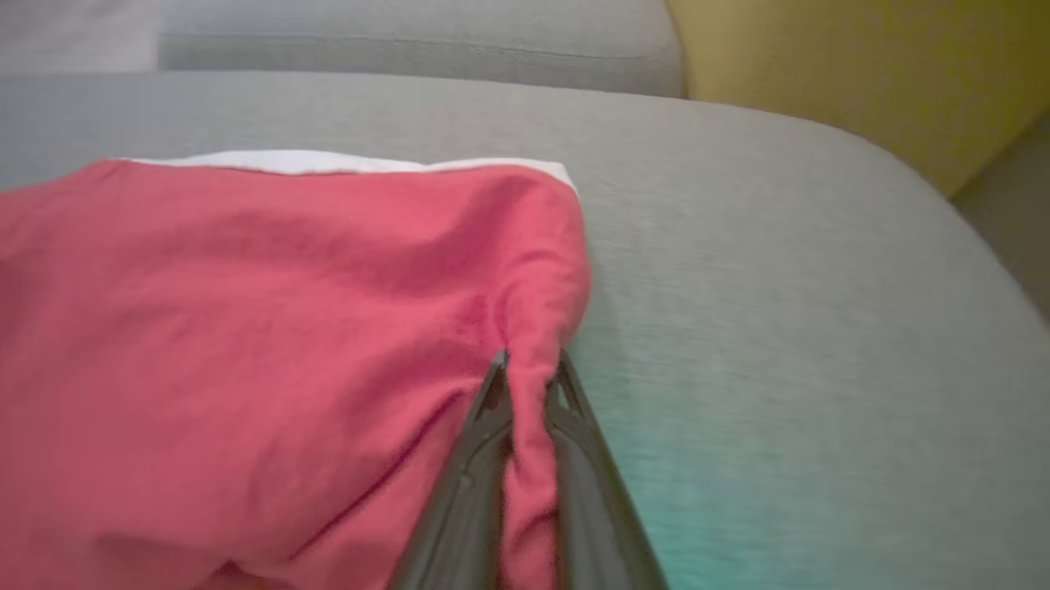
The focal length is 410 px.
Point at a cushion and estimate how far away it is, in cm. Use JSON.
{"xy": [577, 43], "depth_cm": 38.9}
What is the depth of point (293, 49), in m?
0.373
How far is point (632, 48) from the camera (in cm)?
40.7
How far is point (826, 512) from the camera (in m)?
0.128
